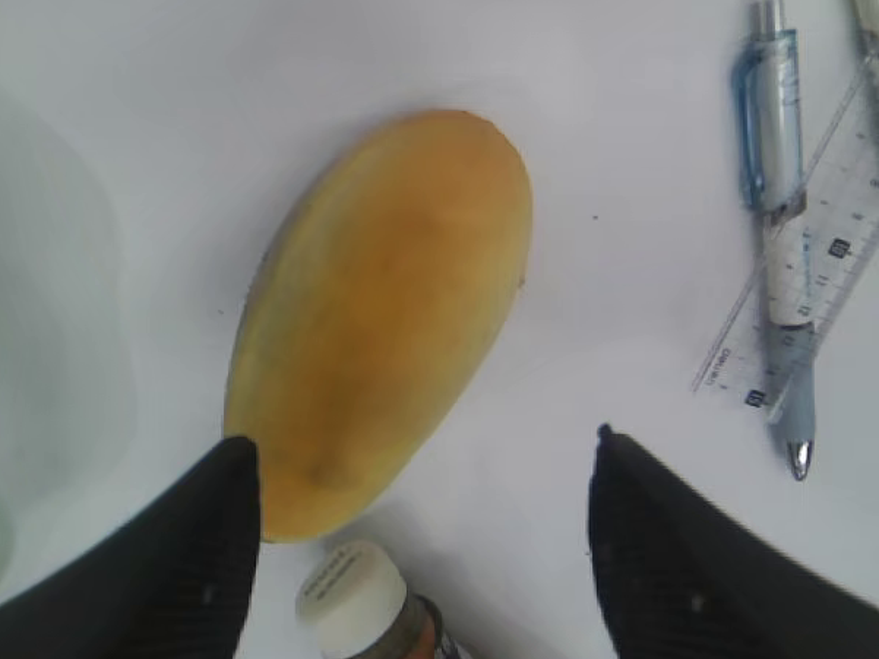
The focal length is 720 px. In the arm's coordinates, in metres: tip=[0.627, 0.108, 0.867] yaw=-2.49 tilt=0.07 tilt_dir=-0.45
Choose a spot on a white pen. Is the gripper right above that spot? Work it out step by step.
White pen: pixel (767, 72)
Spot straight below the gripper: (429, 377)
Offset right in the image ~ 0.089 m
Offset up in the image ~ 0.067 m
Image right, in the arm's axes = (cos(yaw), sin(yaw)) = (cos(-2.49), sin(-2.49)) = (-0.795, -0.606)
Image up, in the arm's axes = (-sin(yaw), cos(yaw)) = (0.606, -0.795)
Move = offset right * image right + offset up * image up = 0.089 * (-0.795, -0.606) + 0.067 * (0.606, -0.795) = (-0.030, -0.107) m
Target = tip + move = (0.627, 0.108) + (-0.030, -0.107) = (0.597, 0.001) m
Distance to move = sqrt((-0.030)**2 + (-0.107)**2) = 0.111 m
Lined up (within 0.02 m)? 0.111 >= 0.02, so no
